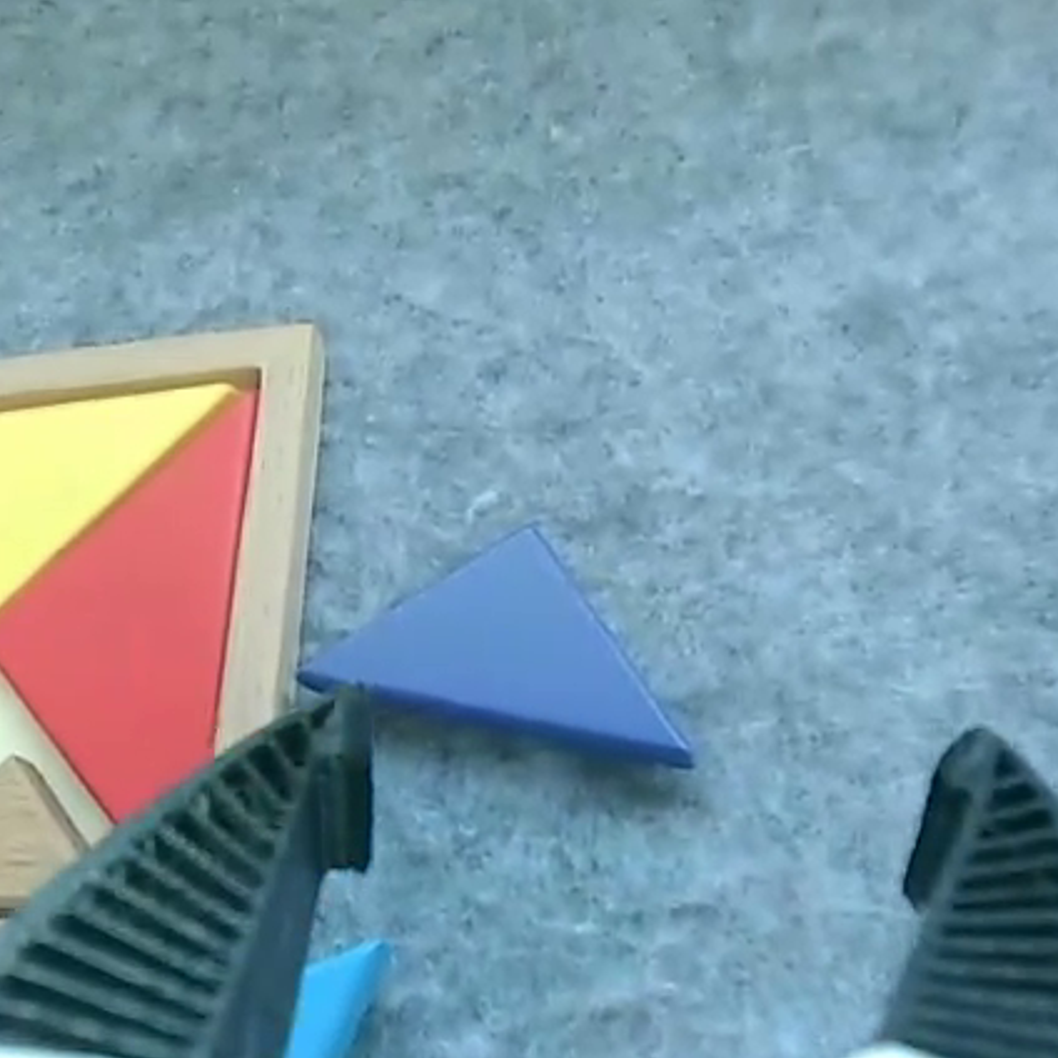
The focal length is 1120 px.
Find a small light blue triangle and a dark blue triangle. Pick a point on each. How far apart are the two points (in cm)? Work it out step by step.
Small light blue triangle: pixel (328, 1009), depth ≈ 16.1 cm
Dark blue triangle: pixel (502, 645), depth ≈ 17.9 cm
Gap in the image plane ≈ 5.6 cm
Depth gap = 17.9 - 16.1 = 1.8 cm
Total distance = sqrt(gap in the image plane^2 + depth gap^2) = sqrt(5.6^2 + 1.8^2) = 5.9 cm
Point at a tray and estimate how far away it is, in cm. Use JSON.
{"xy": [43, 365], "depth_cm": 22.9}
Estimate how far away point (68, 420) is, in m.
0.220
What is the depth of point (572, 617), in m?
0.178
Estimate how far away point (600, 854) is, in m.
0.171
